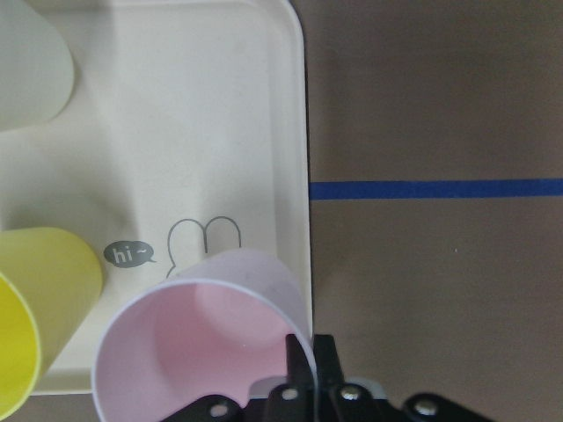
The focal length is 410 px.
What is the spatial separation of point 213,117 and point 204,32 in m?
0.043

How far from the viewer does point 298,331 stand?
13.7 cm

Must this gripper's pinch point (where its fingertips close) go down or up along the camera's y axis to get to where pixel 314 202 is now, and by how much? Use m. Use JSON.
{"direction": "up", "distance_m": 0.063}

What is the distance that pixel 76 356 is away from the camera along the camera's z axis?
250 millimetres

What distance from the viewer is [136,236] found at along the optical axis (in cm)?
23.5

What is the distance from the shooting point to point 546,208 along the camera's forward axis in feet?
0.778

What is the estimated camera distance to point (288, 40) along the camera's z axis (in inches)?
8.39

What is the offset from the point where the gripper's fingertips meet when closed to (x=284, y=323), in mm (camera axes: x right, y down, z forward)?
(-12, 1, 54)

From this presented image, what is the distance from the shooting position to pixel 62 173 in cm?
22.7

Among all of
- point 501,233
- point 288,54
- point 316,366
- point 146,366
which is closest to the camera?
point 316,366

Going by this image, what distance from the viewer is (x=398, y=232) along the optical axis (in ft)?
0.781

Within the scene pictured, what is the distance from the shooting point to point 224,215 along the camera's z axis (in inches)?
9.19

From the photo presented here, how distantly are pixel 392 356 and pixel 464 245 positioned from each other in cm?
8.1

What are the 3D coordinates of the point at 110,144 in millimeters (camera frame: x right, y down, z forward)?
(-95, -37, 224)

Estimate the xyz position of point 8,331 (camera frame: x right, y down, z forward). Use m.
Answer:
(-0.147, 0.063, 0.217)

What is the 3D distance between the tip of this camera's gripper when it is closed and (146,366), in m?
0.075

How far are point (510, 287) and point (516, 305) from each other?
0.013 m

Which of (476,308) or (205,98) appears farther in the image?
(476,308)

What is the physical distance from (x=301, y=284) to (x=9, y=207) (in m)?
0.172

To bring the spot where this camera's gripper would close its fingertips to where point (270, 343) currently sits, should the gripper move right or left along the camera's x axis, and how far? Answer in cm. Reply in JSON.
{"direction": "left", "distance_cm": 2.0}

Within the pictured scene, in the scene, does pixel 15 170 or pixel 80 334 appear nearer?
pixel 15 170

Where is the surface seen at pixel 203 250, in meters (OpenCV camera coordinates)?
(-0.047, 0.022, 0.237)

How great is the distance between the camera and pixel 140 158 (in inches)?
8.89

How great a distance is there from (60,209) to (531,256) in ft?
0.905

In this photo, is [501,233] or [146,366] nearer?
[146,366]

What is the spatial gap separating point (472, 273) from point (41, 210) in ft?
0.831

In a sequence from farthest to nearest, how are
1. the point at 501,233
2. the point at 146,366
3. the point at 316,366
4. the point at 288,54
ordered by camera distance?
the point at 501,233 > the point at 288,54 > the point at 146,366 > the point at 316,366
